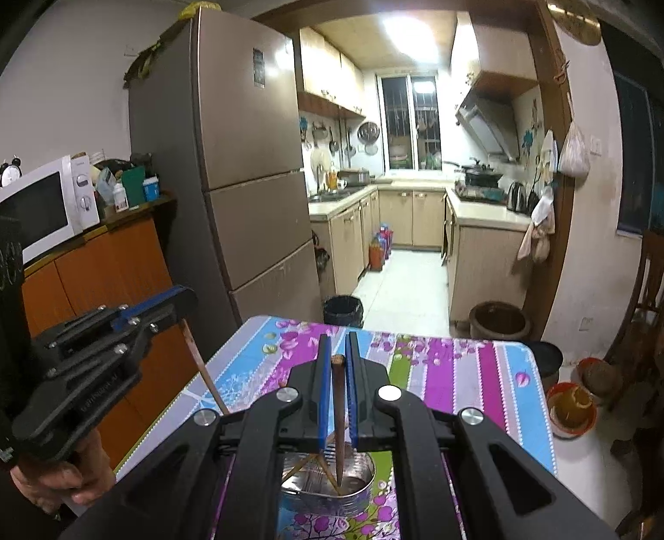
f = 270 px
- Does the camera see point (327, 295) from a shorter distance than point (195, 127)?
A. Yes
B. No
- B
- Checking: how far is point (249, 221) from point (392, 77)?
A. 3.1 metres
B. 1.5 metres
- A
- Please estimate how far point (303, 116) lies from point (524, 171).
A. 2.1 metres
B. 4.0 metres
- A
